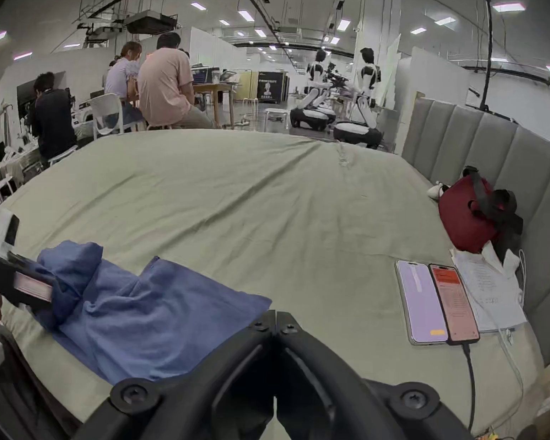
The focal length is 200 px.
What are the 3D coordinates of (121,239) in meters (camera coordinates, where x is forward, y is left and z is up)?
(0.296, 0.276, -0.034)

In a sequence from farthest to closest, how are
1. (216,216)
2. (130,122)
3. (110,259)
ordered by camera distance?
(130,122)
(216,216)
(110,259)

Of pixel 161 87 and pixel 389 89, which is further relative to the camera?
pixel 389 89

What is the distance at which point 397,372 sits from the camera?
16.4 centimetres

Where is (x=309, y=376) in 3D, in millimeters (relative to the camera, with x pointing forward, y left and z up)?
(57, -12, -55)

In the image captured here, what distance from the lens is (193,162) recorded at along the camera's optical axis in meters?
0.59

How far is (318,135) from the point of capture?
122.89 inches

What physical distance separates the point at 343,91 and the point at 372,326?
12.013 feet

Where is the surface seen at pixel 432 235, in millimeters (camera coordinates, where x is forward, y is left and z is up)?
(376, -365, -34)

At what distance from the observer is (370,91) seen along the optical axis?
7.328 ft

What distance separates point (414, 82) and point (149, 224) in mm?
3257

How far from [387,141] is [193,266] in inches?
136.94

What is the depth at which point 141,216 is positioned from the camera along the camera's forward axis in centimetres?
35.1

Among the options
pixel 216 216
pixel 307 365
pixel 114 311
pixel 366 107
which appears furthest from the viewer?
pixel 366 107

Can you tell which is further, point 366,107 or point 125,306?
point 366,107

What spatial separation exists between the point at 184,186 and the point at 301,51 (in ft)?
24.29

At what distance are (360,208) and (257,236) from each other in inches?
10.03

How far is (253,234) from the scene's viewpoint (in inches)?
13.42

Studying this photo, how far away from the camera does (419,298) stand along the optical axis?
9.66 inches

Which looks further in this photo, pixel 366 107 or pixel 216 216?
pixel 366 107

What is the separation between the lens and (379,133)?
2440 mm

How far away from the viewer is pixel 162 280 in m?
0.23

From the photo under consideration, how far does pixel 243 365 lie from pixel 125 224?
389 millimetres
